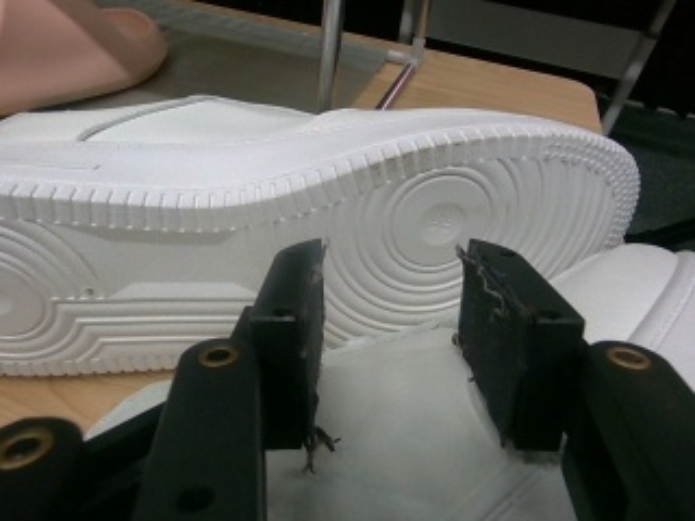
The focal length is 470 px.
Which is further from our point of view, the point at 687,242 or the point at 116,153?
the point at 687,242

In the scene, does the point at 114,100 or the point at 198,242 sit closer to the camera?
the point at 198,242

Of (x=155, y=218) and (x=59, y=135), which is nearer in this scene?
(x=155, y=218)

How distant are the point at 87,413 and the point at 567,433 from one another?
17.3cm

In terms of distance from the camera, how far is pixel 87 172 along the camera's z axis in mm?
143

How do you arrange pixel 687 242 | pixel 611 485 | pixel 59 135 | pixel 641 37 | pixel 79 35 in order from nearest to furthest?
pixel 611 485, pixel 59 135, pixel 79 35, pixel 687 242, pixel 641 37

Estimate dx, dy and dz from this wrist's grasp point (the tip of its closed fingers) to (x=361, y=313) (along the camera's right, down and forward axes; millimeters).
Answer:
(-3, 13, 61)

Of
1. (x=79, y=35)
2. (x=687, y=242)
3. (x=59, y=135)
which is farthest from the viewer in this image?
(x=687, y=242)

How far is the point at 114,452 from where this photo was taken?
0.211ft

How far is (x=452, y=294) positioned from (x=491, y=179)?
0.154ft

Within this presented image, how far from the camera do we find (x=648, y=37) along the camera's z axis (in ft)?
4.51

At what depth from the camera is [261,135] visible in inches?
6.69

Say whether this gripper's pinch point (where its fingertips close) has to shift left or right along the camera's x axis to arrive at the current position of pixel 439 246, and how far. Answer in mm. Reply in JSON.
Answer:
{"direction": "right", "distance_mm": 24}

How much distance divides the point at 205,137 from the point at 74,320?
0.08 m

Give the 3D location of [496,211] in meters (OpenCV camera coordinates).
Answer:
(0.052, -0.017, 0.164)

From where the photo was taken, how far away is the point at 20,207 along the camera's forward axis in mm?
133

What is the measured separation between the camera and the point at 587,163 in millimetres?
164

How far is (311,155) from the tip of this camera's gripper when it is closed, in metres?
0.06

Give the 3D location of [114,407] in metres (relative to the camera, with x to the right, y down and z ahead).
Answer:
(-0.091, 0.057, 0.182)

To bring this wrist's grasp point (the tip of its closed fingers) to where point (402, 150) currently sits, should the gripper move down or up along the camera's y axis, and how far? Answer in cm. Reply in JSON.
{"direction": "up", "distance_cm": 4.0}

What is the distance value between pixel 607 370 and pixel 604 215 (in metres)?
0.13

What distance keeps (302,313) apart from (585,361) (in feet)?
0.15

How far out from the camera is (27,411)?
17.7cm

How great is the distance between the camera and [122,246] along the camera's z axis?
0.14m

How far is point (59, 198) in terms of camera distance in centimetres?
13.3

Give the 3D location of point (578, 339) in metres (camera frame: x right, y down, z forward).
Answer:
(0.036, 0.012, 0.073)

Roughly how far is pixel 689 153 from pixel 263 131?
2019 mm
